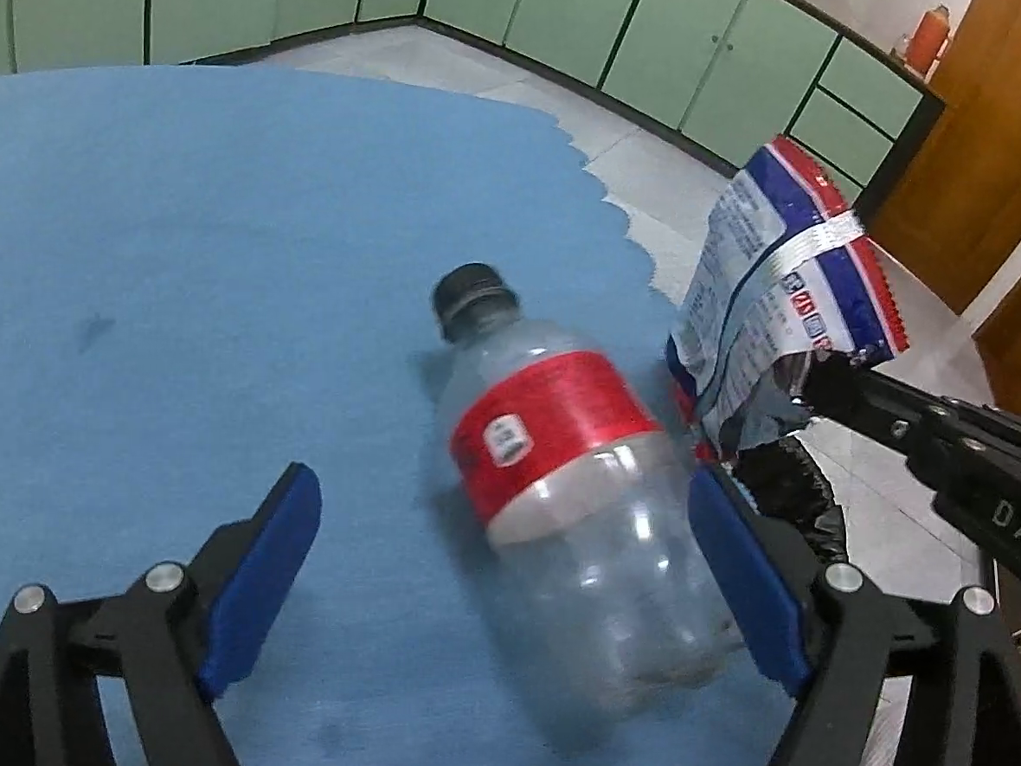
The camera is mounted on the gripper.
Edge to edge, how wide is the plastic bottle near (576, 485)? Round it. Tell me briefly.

roughly 2 inches

